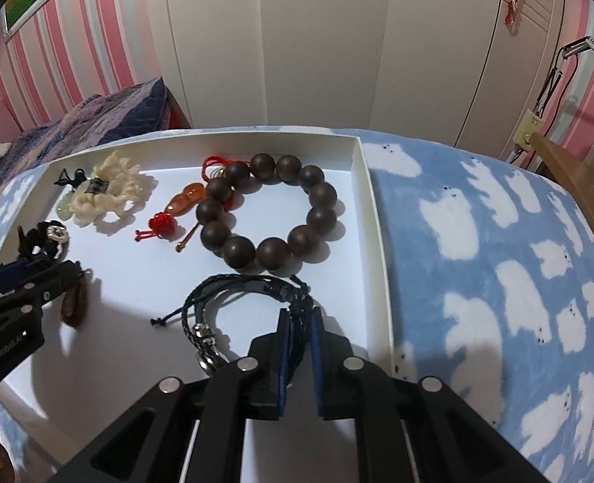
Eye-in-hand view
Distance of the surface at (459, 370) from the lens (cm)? ~11.6 centimeters.
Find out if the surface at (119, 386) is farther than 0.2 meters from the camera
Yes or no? No.
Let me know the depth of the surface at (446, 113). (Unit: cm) ~80.0 centimeters.
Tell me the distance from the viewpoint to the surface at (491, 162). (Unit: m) ~0.224 meters.
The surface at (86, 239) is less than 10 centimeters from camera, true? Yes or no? No.
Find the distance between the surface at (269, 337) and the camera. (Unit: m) ~0.092 meters.
